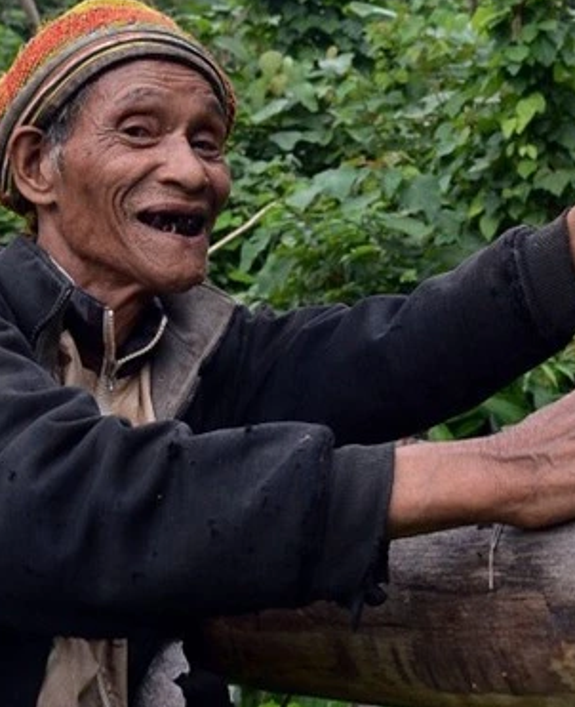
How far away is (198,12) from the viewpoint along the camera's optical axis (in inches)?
356

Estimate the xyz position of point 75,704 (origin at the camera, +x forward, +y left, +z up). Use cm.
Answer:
(170, 26, -42)

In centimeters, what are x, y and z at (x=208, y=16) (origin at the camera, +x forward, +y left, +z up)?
(892, 52, 223)

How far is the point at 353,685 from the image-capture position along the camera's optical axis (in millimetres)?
1646

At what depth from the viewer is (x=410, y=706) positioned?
63.0 inches

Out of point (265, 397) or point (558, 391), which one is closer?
point (265, 397)

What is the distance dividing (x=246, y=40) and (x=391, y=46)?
51.9 inches

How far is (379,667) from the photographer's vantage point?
1.58m

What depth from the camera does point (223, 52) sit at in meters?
8.10

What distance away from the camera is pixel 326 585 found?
128 centimetres

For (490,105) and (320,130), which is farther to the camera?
(320,130)

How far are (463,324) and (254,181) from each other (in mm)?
4564

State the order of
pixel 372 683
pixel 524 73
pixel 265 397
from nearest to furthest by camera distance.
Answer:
pixel 372 683 → pixel 265 397 → pixel 524 73

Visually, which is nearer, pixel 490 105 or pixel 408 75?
pixel 490 105

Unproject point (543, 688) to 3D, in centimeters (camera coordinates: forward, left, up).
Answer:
(138, -25, -33)

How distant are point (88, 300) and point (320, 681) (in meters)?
0.56

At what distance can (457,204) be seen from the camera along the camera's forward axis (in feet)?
16.2

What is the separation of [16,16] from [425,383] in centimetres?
2567

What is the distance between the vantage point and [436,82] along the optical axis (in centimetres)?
623

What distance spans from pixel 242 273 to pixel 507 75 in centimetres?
125

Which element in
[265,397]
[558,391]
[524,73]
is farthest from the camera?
[524,73]

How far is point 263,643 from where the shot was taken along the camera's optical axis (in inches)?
69.0

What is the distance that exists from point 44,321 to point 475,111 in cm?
353
